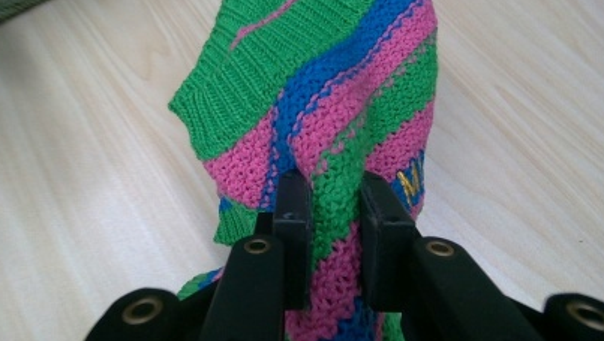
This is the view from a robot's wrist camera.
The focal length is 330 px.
[request] Depth estimate for the striped knit at pixel x=331, y=103, please. Use inches. Reply in plain English.
[reply] Approximately 3.6 inches.
[request] Does pixel x=472, y=91 lie beyond 4.1 inches of the camera?
[reply] Yes.
[request] quick q: pixel x=150, y=39 farther from cam than pixel x=191, y=226?
[reply] Yes.
[request] Range to pixel x=65, y=287? Use inches. Reply in plain English.
[reply] About 7.2 inches from the camera.
[request] What's the distance between pixel x=472, y=91 and the striped knit at pixel x=331, y=103? Use inches. Reply in plain English.
[reply] Estimated: 6.2 inches.
[request] pixel x=384, y=117 or pixel x=93, y=106 nearer to camera
Reply in plain English.
[reply] Pixel x=384, y=117.
